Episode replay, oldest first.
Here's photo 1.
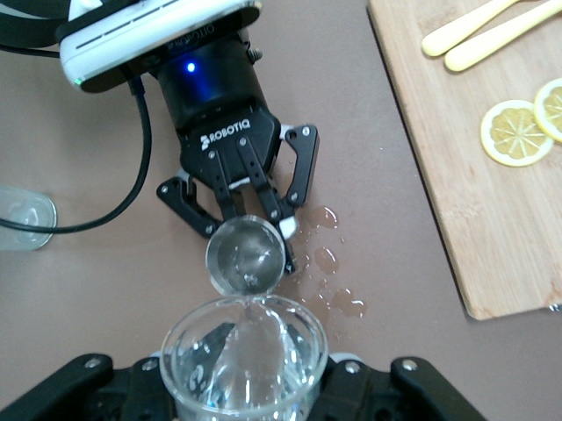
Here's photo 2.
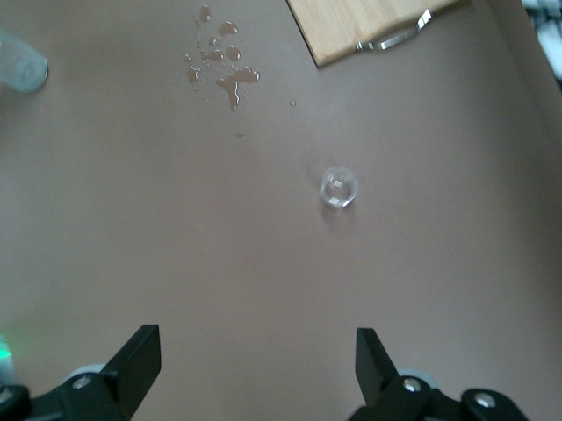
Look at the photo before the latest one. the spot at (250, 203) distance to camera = 35.4 cm.
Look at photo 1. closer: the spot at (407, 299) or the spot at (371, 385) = The spot at (371, 385).
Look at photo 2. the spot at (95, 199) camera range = 54.6 cm.
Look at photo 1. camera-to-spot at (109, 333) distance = 37.3 cm.
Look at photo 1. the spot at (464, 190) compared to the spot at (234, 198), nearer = The spot at (234, 198).
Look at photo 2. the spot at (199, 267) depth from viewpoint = 51.6 cm.
